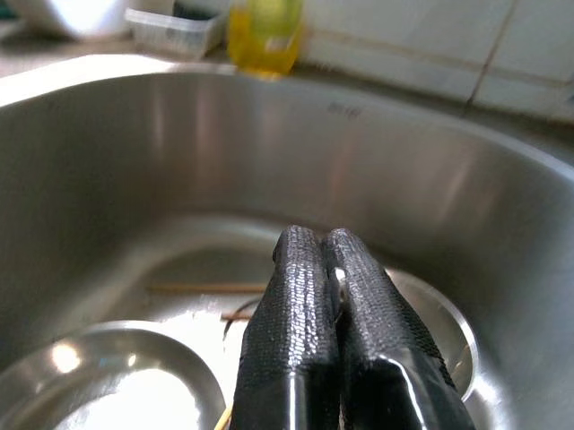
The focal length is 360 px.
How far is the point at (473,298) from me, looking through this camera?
It's roughly 34.0 cm from the lens.

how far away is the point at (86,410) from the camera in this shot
27.0 cm, roughly.

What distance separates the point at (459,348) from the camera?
Its depth is about 30.9 cm.

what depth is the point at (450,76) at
That's 37.2 cm.

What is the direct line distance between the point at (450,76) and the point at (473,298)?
The distance is about 22.2 cm.

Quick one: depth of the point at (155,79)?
I'd estimate 34.0 cm.

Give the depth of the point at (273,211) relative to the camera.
The camera is 44.2 cm from the point at (273,211).

